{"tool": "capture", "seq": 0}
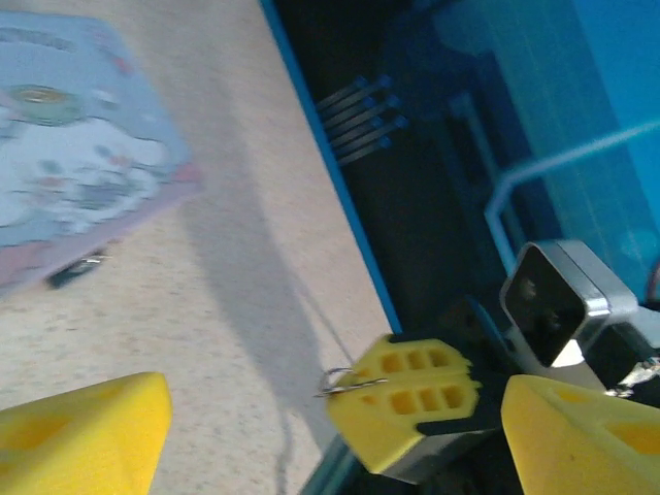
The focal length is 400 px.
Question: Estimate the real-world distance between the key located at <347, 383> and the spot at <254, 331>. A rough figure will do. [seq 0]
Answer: 0.25 m.

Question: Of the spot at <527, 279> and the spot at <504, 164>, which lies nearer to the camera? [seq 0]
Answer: The spot at <527, 279>.

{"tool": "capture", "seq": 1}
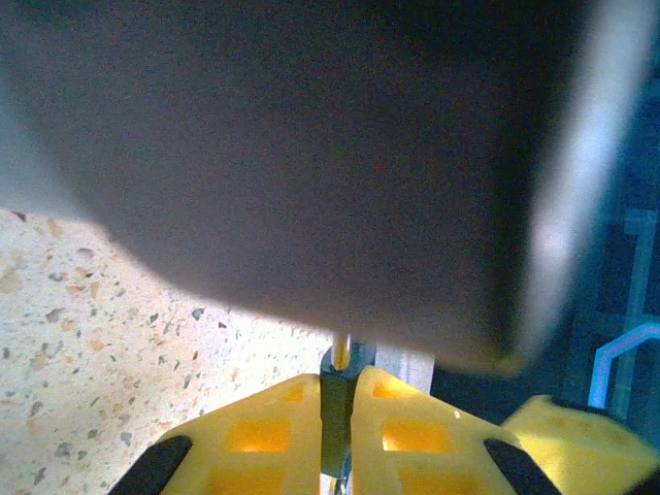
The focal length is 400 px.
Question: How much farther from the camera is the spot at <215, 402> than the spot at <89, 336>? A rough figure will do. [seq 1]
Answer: 0.04 m.

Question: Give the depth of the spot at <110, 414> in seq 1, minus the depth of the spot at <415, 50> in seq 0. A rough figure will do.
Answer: -0.57 m.

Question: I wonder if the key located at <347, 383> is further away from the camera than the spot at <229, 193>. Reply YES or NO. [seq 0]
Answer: NO.

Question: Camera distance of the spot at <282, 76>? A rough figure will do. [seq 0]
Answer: 0.65 m.

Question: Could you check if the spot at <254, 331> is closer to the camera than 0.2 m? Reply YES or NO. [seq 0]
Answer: NO.

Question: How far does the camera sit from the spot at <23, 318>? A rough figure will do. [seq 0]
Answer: 0.24 m.

